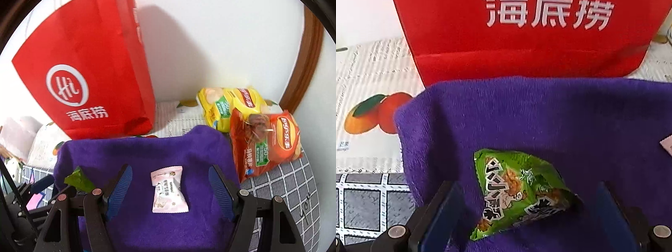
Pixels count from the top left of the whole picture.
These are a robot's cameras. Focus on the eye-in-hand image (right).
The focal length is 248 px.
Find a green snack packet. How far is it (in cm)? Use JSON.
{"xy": [522, 193], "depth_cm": 14.1}
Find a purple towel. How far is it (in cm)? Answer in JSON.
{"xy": [574, 121], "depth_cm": 20.9}
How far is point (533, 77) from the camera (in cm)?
20.1
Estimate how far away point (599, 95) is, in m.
0.208
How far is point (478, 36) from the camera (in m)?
0.183
